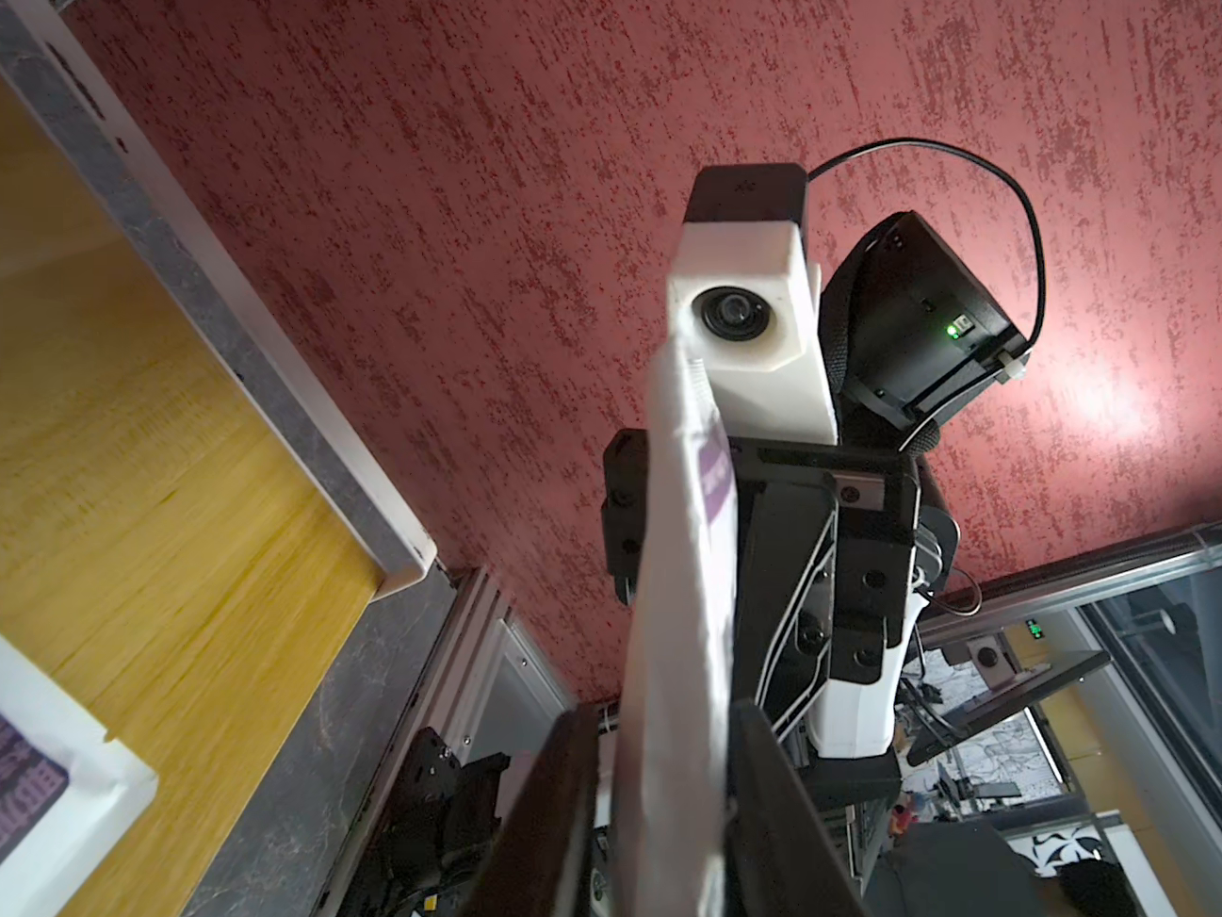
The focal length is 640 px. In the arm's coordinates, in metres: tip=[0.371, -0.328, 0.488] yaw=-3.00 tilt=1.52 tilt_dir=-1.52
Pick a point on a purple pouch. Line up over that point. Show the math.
Purple pouch: pixel (680, 560)
Spot straight below the gripper: (73, 913)
Offset right in the image ≈ -0.015 m, after correcting for the viewing angle (in raw pixels, the point is right of the landing spot)
Offset up in the image ≈ 0.015 m
Image right, in the arm's axes = (cos(yaw), sin(yaw)) = (cos(-3.00), sin(-3.00)) = (-0.990, -0.141)
Image up, in the arm's axes = (-sin(yaw), cos(yaw)) = (0.141, -0.990)
Move = offset right × image right + offset up × image up = -0.015 × (-0.990, -0.141) + 0.015 × (0.141, -0.990) = (0.017, -0.013) m
New position = tip + move = (0.371, -0.328) + (0.017, -0.013) = (0.388, -0.341) m
Length of the move = √(0.017² + (-0.013)²) = 0.021 m
Lined up before moving (within 0.02 m)? 0.021 ≥ 0.02, so no
